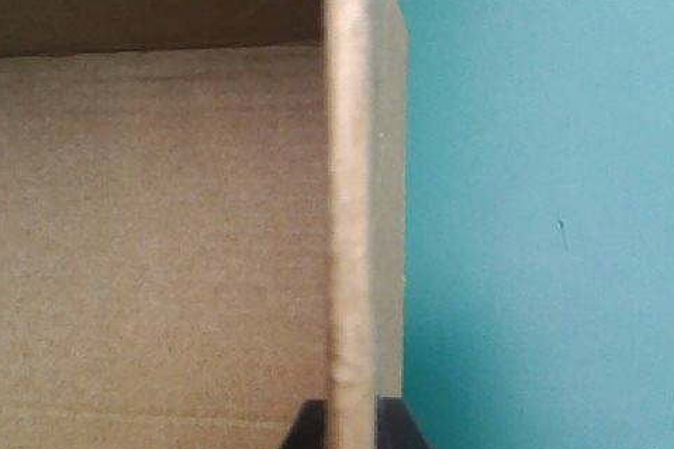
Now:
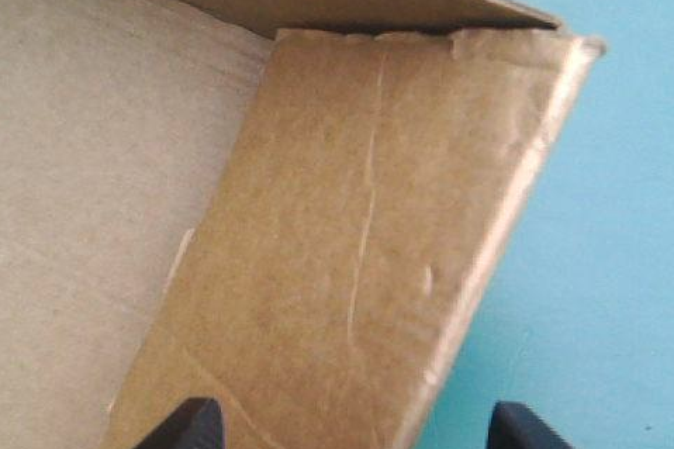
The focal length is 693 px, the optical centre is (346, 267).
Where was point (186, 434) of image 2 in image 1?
on the gripper
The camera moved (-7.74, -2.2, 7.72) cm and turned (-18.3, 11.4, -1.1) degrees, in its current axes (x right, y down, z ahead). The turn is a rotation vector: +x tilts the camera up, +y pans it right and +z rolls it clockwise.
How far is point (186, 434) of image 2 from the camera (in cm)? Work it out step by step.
Same point in image 1: it moves with the camera, so can't triangulate
Estimated depth ≈ 10.2 cm
